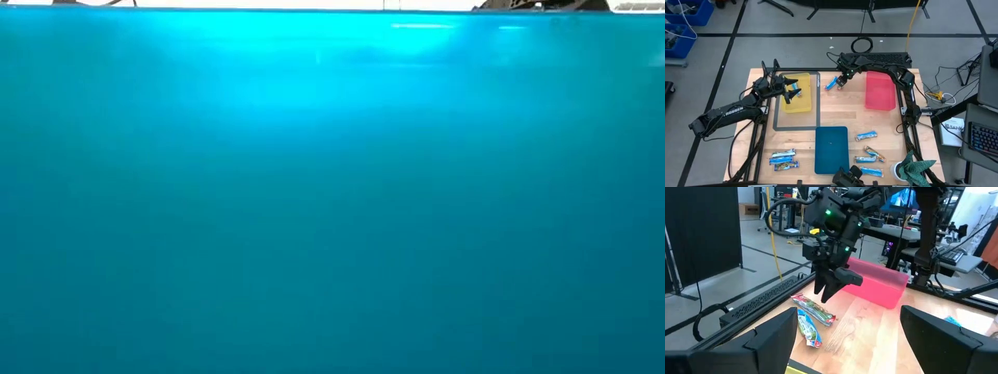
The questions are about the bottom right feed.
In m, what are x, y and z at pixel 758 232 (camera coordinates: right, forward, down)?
(-1.979, 4.605, -1.301)

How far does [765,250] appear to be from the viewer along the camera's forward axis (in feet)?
11.148

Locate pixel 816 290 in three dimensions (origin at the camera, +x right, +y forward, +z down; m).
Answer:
(-0.039, 0.432, 0.025)

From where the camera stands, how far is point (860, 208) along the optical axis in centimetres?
33.8

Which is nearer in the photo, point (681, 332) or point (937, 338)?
point (937, 338)

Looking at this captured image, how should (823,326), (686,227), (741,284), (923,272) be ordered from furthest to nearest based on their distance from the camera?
1. (741,284)
2. (686,227)
3. (923,272)
4. (823,326)

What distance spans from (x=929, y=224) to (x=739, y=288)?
2103 millimetres

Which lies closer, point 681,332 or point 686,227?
point 681,332

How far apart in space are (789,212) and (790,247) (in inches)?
64.88

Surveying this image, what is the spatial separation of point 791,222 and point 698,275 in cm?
349.1

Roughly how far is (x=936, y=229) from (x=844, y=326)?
43.9 cm

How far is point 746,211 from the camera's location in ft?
18.181

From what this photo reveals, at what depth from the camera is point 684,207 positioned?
163.1cm

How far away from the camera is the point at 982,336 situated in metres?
0.065

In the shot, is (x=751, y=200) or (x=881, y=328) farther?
(x=751, y=200)

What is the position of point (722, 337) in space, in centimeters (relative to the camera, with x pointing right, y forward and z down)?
(-19.9, 30.9, 10.5)

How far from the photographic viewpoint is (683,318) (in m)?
1.475

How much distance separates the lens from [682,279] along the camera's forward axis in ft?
5.911

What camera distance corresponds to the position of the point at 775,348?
7.4cm

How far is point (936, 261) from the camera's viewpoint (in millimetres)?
627

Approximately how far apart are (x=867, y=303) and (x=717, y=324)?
1420 mm

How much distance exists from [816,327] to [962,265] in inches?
38.56

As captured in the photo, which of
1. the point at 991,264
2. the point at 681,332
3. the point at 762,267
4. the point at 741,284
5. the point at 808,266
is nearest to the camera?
the point at 681,332
